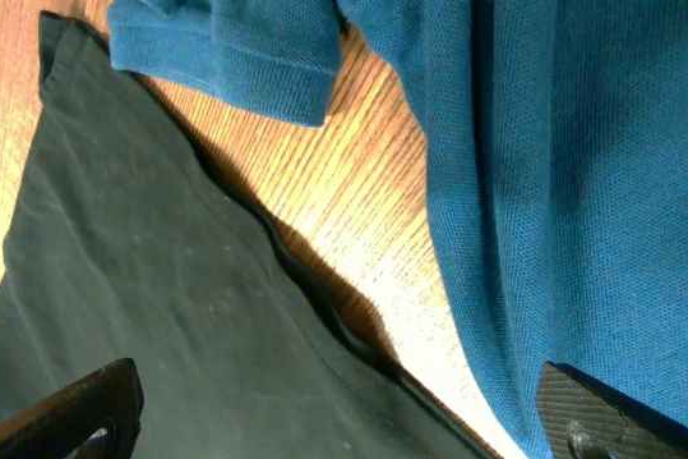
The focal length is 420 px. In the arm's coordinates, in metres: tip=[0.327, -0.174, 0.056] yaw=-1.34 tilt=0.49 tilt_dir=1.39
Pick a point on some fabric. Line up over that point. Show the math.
Fabric: at (152, 275)
Spot straight below the gripper: (429, 285)
Gap right in the image: about -0.155 m
Gap up in the image: about -0.023 m (as if seen from straight overhead; perspective puts the point's pixel above the landing spot)
Image right, in the arm's axes = (cos(yaw), sin(yaw)) = (cos(-1.34), sin(-1.34)) = (0.229, -0.973)
Image up, in the arm's axes = (-sin(yaw), cos(yaw)) = (0.973, 0.229)
Move = gap right * image right + gap up * image up = -0.155 * (0.229, -0.973) + (-0.023) * (0.973, 0.229) = (-0.058, 0.146) m
New position = tip + move = (0.327, -0.174) + (-0.058, 0.146) = (0.269, -0.028) m
Distance to move = sqrt((-0.058)^2 + 0.146^2) = 0.157 m
Lined up before the move (within 0.02 m)? 0.157 >= 0.02, so no
